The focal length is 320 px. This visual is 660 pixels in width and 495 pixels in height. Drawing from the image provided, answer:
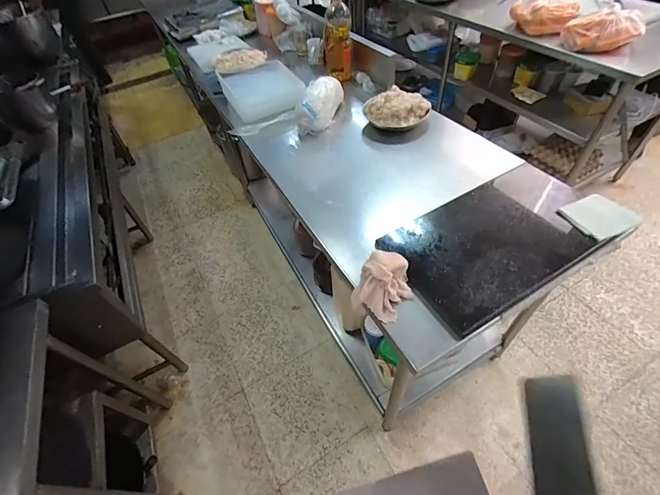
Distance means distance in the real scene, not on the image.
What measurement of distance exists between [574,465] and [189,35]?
290.4cm

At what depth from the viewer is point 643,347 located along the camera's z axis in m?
1.496

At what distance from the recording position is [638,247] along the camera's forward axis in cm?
185.9

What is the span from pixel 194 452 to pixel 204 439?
56 millimetres

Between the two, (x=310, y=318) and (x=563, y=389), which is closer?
(x=563, y=389)

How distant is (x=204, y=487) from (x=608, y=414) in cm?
163.2

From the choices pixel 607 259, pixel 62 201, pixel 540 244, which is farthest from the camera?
pixel 607 259

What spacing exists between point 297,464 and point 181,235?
62.47 inches

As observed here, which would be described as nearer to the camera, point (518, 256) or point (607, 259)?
point (518, 256)

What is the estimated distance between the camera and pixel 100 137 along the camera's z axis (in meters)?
2.039

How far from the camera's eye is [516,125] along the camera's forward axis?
217.8cm

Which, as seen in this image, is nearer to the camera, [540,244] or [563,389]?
[563,389]

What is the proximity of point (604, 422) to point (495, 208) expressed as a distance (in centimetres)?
112.6

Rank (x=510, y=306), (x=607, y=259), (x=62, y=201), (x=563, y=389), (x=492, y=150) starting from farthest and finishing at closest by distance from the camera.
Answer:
(x=607, y=259) > (x=62, y=201) > (x=492, y=150) > (x=510, y=306) > (x=563, y=389)

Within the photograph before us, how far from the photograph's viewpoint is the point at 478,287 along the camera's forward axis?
731 mm

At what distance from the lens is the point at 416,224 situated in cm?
88.4

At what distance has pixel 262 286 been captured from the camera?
185.1 centimetres

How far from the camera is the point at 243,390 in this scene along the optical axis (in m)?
1.480

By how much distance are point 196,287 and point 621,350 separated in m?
2.150

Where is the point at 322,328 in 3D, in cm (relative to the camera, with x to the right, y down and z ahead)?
(-3.8, 40.2, 162.1)

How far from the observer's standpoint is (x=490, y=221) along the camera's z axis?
2.804 ft

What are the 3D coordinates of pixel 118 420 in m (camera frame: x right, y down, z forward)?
(-0.763, 0.623, 1.161)

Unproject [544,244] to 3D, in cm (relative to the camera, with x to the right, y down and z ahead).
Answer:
(52.2, -0.7, 80.0)
